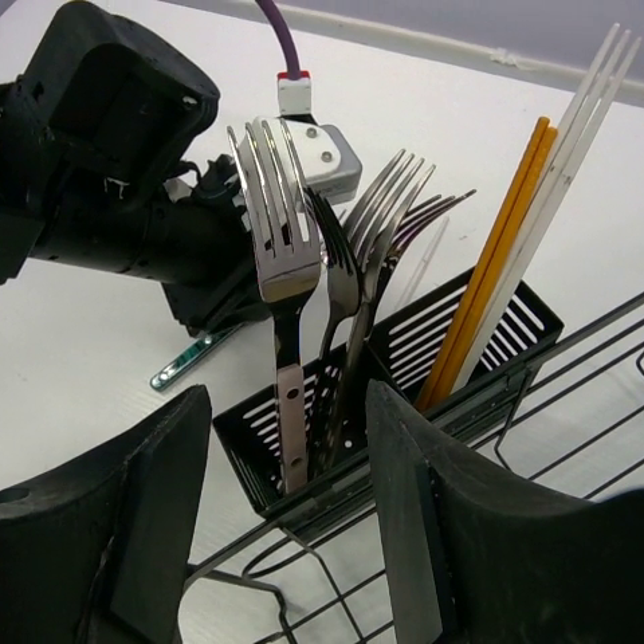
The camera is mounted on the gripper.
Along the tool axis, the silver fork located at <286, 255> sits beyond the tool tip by 57 mm.
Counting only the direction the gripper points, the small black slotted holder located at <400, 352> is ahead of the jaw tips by 88 mm.
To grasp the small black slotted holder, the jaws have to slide right.
